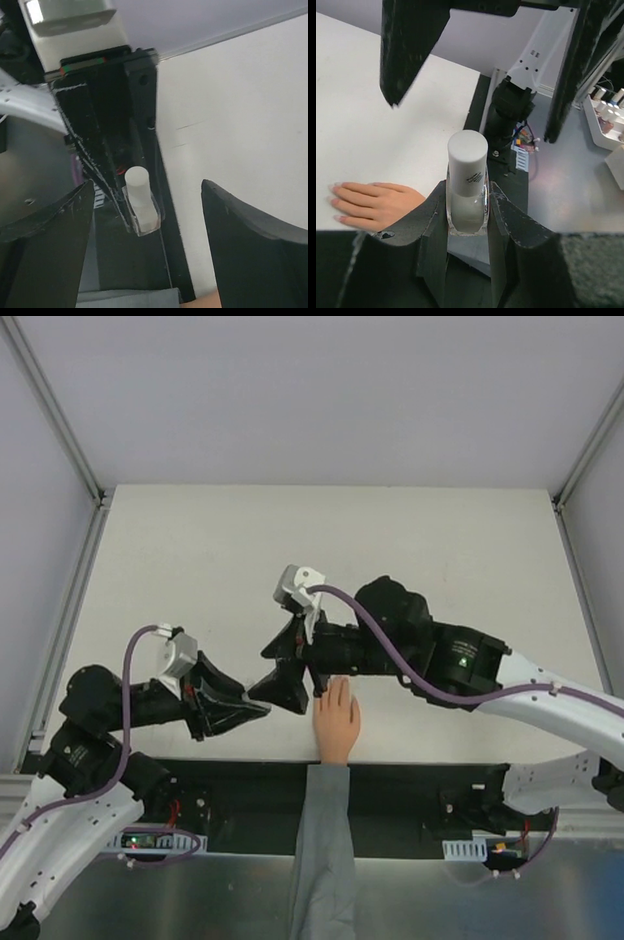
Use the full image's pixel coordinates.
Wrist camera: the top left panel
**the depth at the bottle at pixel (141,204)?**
Around 0.173 meters

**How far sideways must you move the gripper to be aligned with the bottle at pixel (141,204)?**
0.004 meters left

